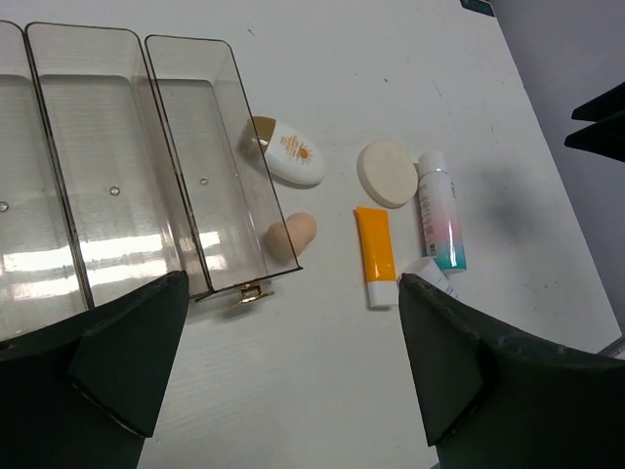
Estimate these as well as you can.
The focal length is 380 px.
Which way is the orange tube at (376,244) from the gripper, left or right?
right
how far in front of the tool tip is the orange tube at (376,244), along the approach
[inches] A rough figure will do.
7 in
